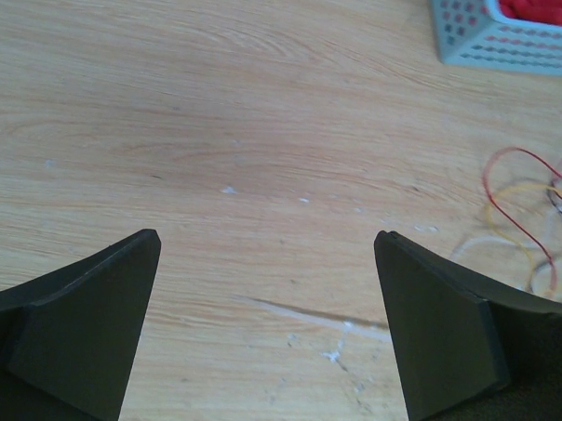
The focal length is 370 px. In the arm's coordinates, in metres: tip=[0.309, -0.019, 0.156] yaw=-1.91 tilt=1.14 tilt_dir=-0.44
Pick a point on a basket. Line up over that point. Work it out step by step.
Basket: pixel (475, 35)
Spot straight below the gripper: (216, 266)
Gap right in the image ≈ 0.232 m
Gap up in the image ≈ 0.213 m
Image right, in the arm's axes = (cos(yaw), sin(yaw)) = (cos(-1.91), sin(-1.91)) = (-0.333, -0.943)
Image up, in the arm's axes = (-sin(yaw), cos(yaw)) = (0.943, -0.333)
Move = gap right · image right + gap up · image up = 0.232 · (-0.333, -0.943) + 0.213 · (0.943, -0.333) = (0.124, -0.290) m
Goal = tip + move = (0.309, -0.019) + (0.124, -0.290) = (0.433, -0.309) m
Length of the move = √(0.124² + (-0.290)²) = 0.315 m
Already lined up (within 0.02 m)? 0.315 ≥ 0.02, so no
